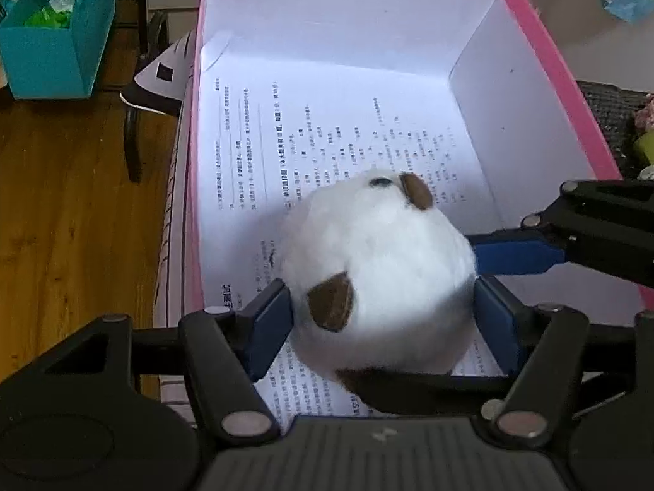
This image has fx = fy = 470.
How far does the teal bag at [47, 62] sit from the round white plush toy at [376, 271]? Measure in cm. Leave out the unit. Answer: 85.2
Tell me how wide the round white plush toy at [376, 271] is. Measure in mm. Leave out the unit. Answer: 63
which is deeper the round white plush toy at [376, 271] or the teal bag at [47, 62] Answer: teal bag
